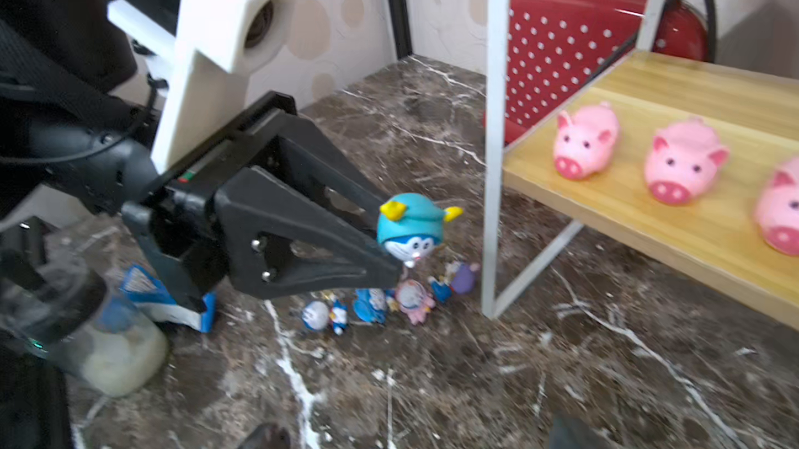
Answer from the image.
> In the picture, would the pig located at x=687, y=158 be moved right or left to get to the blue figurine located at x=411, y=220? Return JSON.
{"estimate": "left"}
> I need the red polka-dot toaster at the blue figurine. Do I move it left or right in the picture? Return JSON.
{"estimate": "left"}
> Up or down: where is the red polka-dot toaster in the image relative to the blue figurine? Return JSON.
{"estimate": "up"}
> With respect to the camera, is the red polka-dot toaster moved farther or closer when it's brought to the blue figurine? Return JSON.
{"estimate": "closer"}
